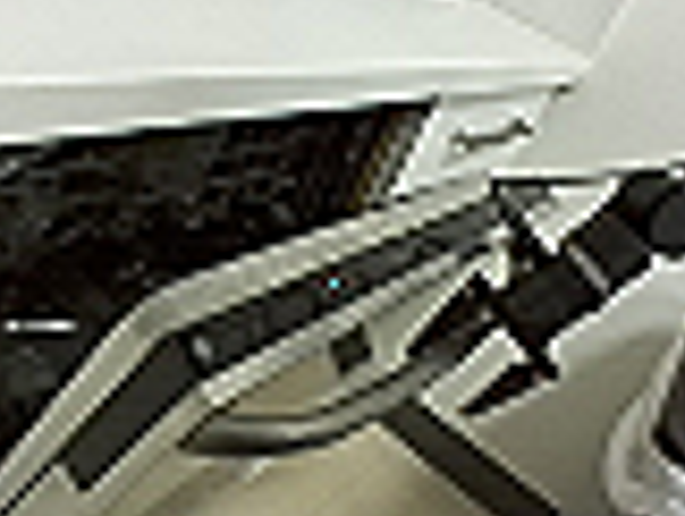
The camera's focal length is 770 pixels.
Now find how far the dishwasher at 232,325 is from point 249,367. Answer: About 29 millimetres apart.
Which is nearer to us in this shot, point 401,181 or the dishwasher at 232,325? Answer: The dishwasher at 232,325 is closer to the camera.
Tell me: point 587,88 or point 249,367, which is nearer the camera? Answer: The nearer one is point 249,367.
